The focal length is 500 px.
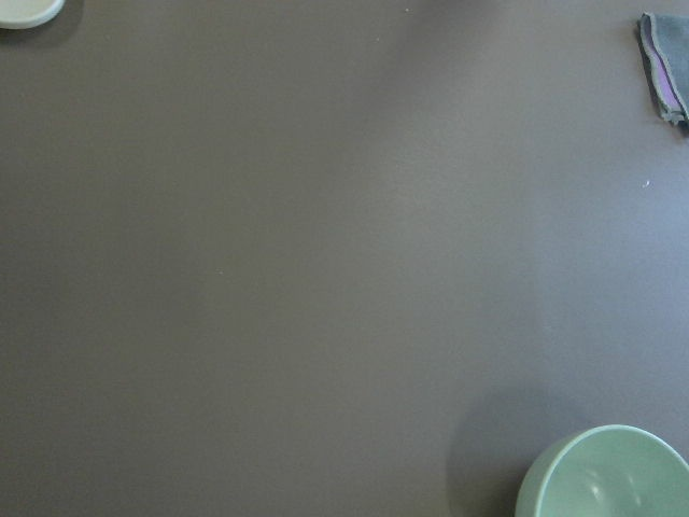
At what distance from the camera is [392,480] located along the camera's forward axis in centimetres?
32.7

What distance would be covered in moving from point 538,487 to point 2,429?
0.308m

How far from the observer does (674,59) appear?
0.494 metres

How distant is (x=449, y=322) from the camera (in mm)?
366

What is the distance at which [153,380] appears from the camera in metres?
0.307

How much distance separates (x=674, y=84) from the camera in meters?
0.481

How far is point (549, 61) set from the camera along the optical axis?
45.6 centimetres

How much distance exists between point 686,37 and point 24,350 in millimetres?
646

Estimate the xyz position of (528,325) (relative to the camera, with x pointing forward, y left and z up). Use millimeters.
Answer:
(382, -139, -49)

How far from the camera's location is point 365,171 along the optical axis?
1.247 feet

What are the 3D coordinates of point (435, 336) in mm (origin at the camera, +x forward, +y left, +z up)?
(361, -65, -54)

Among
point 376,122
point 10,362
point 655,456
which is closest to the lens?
point 10,362

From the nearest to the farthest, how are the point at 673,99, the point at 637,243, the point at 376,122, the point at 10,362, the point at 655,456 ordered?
the point at 10,362, the point at 655,456, the point at 376,122, the point at 637,243, the point at 673,99

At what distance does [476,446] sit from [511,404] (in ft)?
0.136

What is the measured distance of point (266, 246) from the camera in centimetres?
34.6

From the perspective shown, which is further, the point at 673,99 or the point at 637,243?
the point at 673,99

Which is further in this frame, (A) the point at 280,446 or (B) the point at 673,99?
(B) the point at 673,99

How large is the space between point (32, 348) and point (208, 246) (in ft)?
0.390

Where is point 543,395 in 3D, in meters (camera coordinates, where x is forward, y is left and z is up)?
(0.370, -0.146, -0.099)

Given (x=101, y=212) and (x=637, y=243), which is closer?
(x=101, y=212)

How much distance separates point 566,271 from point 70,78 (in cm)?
39.5

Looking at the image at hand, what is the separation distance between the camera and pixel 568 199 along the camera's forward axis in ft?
1.384

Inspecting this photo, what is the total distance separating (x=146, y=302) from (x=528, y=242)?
0.943ft
